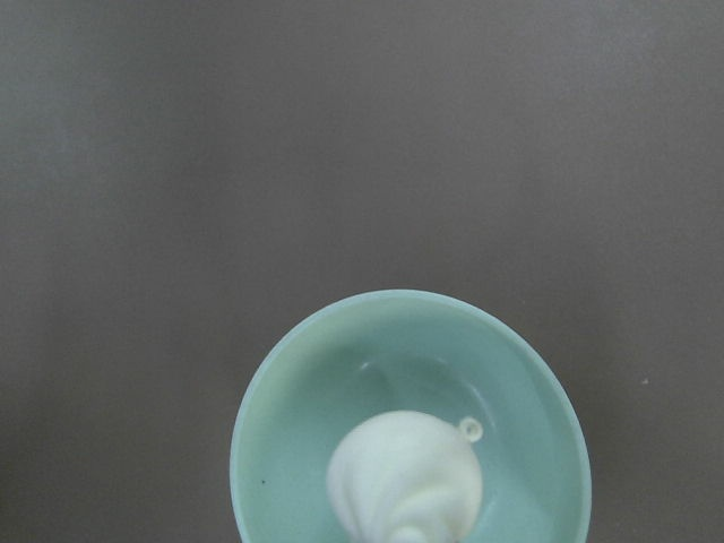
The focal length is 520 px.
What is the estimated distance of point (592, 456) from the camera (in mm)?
229

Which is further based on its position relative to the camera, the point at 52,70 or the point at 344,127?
the point at 52,70

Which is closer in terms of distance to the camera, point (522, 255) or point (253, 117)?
point (522, 255)

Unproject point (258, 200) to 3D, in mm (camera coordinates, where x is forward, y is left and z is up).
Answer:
(286, 57, 38)

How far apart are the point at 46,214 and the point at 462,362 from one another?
0.260m

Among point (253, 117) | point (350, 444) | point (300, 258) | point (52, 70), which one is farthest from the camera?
point (52, 70)

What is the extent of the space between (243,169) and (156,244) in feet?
0.215

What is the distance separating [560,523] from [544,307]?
94 mm

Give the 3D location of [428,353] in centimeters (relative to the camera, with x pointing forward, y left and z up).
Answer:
(23.9, -3.0, -3.8)

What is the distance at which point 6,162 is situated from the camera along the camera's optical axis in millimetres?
329

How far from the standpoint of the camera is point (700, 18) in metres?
0.249

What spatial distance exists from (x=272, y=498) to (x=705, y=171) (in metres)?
0.241

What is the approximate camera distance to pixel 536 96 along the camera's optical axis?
26.1 centimetres

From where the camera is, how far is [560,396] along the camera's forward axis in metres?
0.182

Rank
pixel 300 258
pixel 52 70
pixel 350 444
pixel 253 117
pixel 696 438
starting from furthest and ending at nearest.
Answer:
1. pixel 52 70
2. pixel 253 117
3. pixel 300 258
4. pixel 696 438
5. pixel 350 444

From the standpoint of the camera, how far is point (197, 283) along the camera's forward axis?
286 millimetres

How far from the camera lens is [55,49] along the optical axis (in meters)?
0.336

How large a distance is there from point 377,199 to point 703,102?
0.159 metres

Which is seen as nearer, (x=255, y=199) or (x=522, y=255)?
(x=522, y=255)

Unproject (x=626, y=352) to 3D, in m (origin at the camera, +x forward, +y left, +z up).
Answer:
(0.233, -0.117, -0.037)

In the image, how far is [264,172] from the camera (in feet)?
0.945

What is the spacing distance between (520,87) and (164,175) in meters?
0.201

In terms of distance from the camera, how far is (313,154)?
28.3 cm
